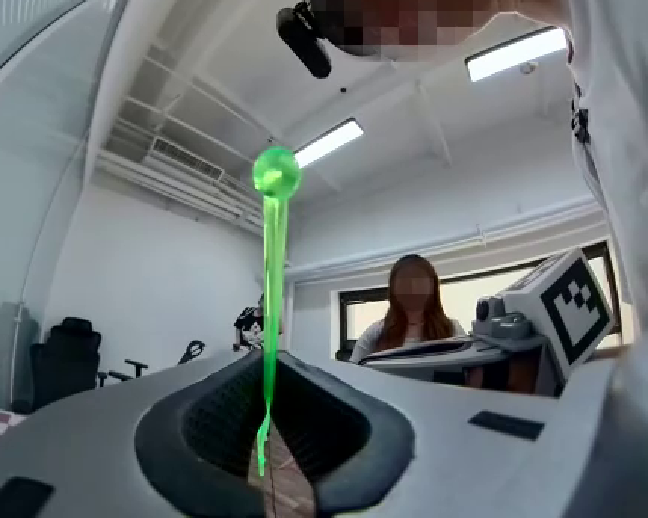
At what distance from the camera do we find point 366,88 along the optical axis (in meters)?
1.95

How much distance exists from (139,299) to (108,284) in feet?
1.32

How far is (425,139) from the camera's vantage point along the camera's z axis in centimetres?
258.3

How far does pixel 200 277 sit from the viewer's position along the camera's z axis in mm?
2753

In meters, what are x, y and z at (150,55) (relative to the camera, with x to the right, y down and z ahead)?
(-1.525, -1.962, 1.255)

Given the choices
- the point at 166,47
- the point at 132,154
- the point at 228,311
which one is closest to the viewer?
the point at 166,47

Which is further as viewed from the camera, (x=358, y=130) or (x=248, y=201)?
(x=248, y=201)

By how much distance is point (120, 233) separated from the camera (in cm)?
191.3

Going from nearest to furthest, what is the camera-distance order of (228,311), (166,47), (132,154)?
(166,47), (132,154), (228,311)

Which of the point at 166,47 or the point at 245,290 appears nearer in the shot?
the point at 166,47

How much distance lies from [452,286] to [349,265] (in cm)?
133.8

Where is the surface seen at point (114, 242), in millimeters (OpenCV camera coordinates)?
(-2292, -149, 1843)

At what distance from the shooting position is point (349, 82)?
1.93m

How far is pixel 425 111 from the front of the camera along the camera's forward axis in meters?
2.10

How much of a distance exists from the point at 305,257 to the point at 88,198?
10.113 feet

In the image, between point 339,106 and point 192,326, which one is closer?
point 339,106

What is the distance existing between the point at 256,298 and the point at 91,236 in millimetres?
2482

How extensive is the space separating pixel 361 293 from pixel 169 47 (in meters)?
3.75

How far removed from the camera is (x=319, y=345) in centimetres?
330.1

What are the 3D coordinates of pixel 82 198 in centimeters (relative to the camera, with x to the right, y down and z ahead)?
(-258.4, -63.5, 155.0)

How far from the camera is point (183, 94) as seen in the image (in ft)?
5.62

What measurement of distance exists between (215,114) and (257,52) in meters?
0.86

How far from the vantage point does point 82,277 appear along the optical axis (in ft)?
4.92
